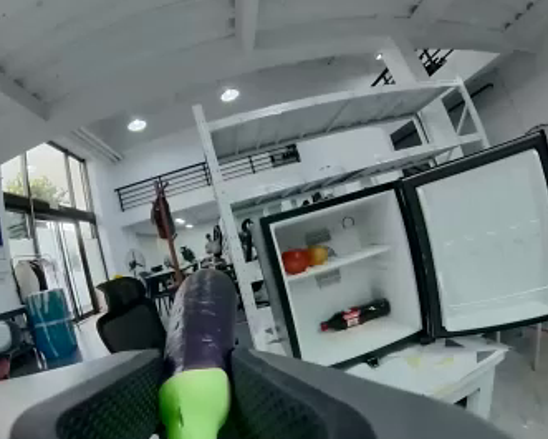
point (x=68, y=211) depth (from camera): 408 cm
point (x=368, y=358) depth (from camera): 67 cm
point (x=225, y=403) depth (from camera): 9 cm
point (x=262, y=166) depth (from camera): 675 cm
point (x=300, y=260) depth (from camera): 71 cm
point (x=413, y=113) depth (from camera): 216 cm
